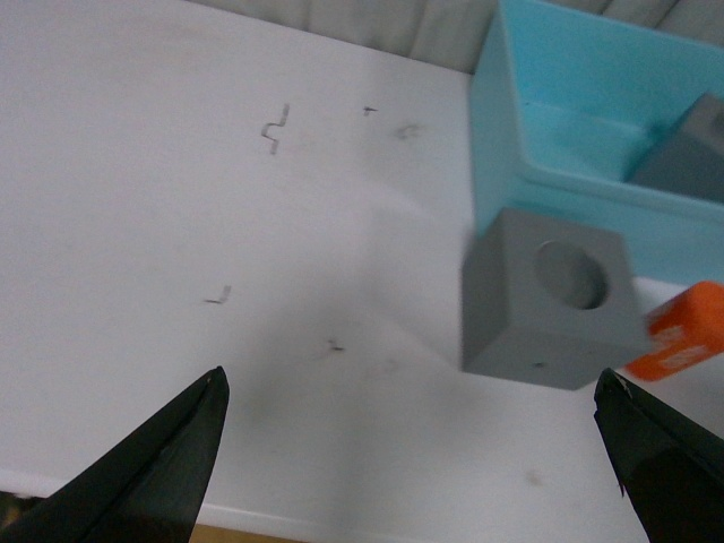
Q1. Is the orange cylinder at pixel (687, 325) on the left or right of the gripper as seen in the photo?
A1. Right.

Q2. Give the along-axis distance from the fingertip plane to the orange cylinder at pixel (687, 325). In cm, please.
A2. 15.7 cm.

